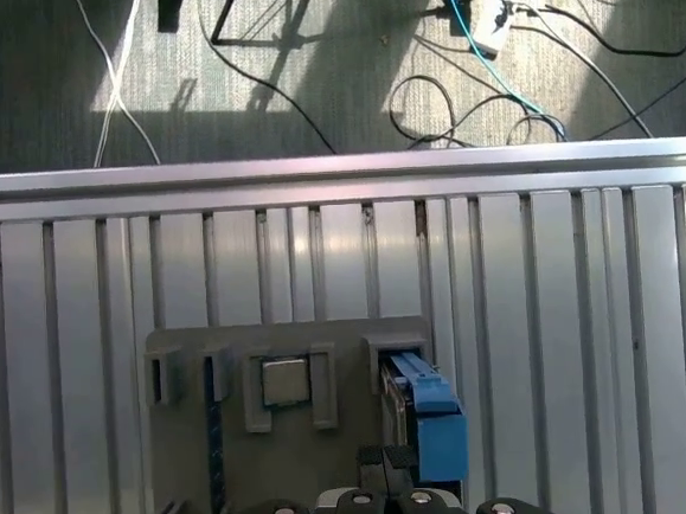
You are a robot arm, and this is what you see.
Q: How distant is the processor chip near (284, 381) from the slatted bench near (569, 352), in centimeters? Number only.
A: 21.5
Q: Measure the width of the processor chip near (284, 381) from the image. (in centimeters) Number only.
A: 3.1
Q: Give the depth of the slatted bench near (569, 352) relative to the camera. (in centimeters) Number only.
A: 35.6
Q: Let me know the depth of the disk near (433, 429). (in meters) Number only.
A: 0.192
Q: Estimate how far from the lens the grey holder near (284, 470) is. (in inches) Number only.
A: 13.3
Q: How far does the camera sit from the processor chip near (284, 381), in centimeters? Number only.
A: 33.2
